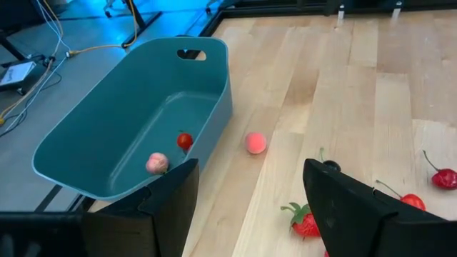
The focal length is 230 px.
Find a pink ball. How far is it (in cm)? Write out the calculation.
Pixel: (255, 140)
Edge pixels: (255, 132), (255, 153)
Span in pixels = 153 - 132 = 21 px
True span ~ 3.2 cm
Distance from the camera = focal length * true span / span in pixels = 230 * 3.2 / 21 = 35.0 cm
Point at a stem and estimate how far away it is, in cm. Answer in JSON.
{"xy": [378, 181], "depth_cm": 28.8}
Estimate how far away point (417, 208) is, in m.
0.06
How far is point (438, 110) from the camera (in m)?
0.33
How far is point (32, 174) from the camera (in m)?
1.78
